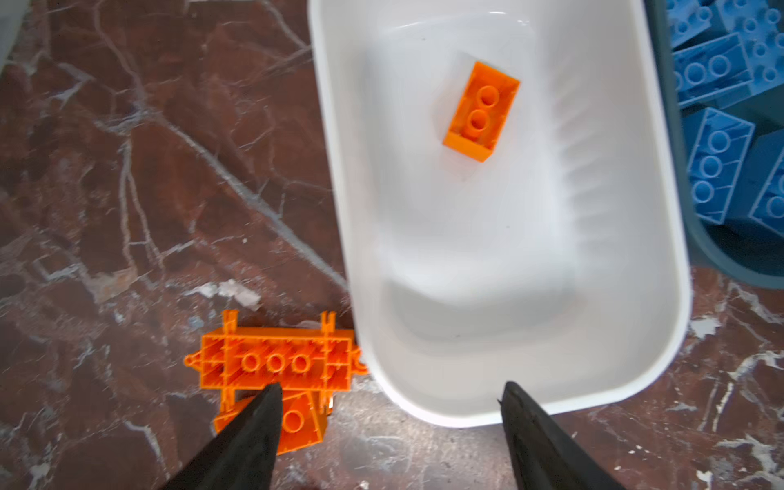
Q1. The arm must reach the blue brick at x=717, y=135, starting from the small orange plastic brick at x=491, y=89; which direction across the image is that, right or left?
A1. right

Q2. Would a robot that believes the blue brick at x=717, y=135 is further right than the small orange plastic brick at x=491, y=89 in this view be mistaken?
A2. no

